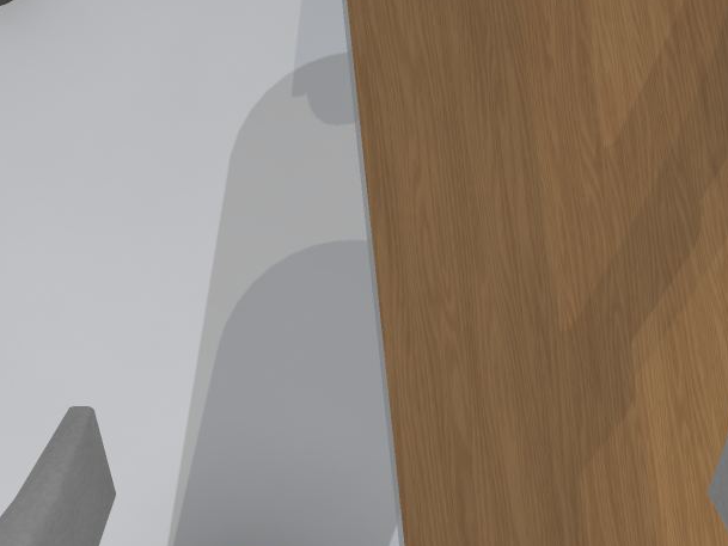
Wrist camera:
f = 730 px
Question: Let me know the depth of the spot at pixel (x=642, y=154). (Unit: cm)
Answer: I'd estimate 108.7 cm.

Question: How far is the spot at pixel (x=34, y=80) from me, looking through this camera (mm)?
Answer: It's about 224 mm away.

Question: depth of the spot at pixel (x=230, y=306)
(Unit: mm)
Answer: I'd say 226 mm.

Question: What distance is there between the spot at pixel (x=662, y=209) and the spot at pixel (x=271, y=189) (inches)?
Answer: Estimated: 38.2 in.

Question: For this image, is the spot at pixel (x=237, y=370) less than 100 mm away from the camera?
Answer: No

